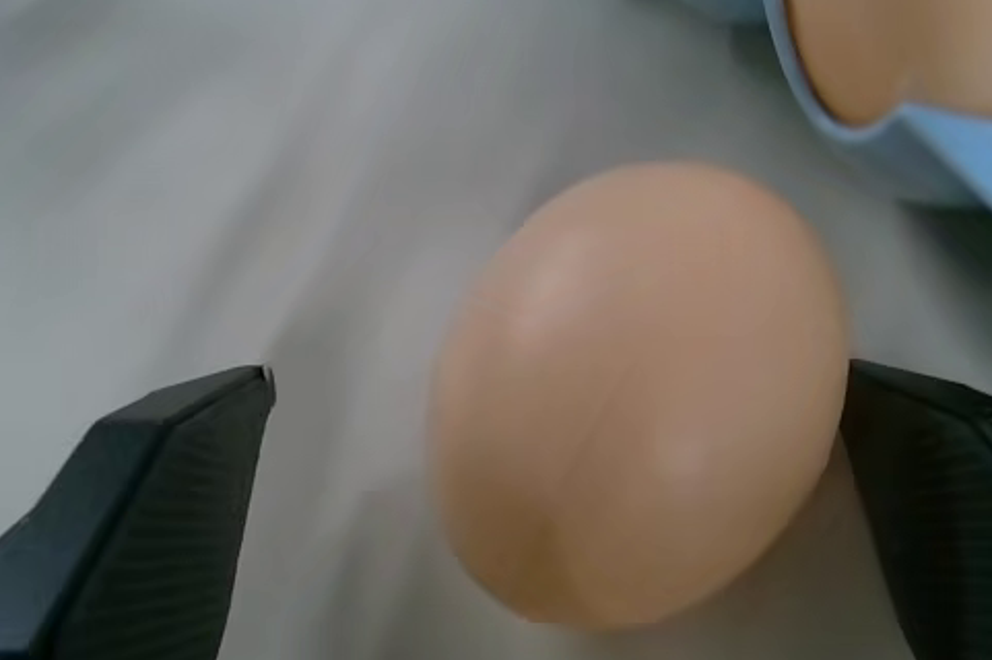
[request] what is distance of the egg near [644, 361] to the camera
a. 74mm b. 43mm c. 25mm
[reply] a
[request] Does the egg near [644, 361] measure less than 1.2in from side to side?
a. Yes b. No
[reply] b
